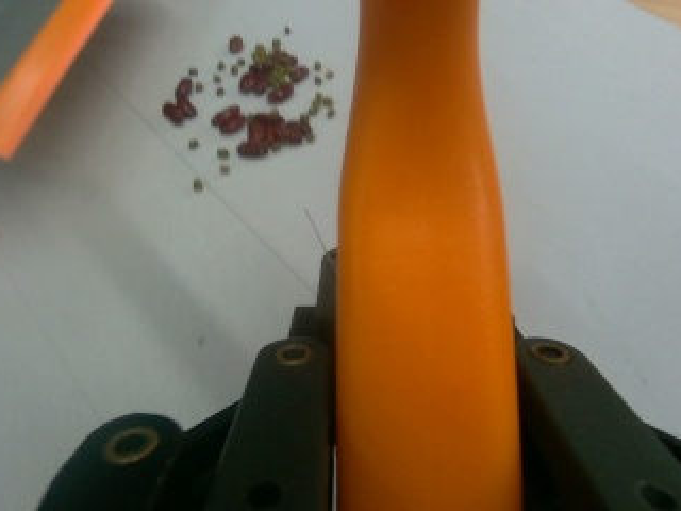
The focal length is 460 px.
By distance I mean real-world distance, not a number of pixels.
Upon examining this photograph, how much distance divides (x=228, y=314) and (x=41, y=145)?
0.458 ft

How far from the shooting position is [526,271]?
0.669 feet

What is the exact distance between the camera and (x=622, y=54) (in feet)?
0.919

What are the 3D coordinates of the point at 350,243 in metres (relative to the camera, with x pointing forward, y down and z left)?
(0.074, -0.002, -0.002)

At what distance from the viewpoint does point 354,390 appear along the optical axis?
0.223ft

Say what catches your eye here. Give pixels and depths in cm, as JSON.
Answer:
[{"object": "dustpan lip", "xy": [35, 73], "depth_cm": 18.5}, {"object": "beans", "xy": [260, 128], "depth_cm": 23.9}, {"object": "brush handle", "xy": [424, 265], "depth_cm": 6.9}]

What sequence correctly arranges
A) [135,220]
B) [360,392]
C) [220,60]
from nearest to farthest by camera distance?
[360,392], [135,220], [220,60]

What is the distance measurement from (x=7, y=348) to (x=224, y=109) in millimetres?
146

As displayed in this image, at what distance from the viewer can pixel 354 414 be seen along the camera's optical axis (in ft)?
0.220

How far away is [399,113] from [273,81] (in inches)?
8.00

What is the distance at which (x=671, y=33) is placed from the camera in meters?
0.292

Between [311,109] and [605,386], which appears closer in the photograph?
[605,386]

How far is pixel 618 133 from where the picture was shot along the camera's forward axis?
0.246 metres

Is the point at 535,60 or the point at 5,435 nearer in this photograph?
the point at 5,435

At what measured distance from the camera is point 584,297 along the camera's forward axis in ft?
0.649

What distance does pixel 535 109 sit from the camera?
25.5 cm

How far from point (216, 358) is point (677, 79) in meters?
0.303

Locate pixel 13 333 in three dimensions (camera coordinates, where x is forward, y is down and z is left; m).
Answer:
(0.188, 0.031, 0.131)
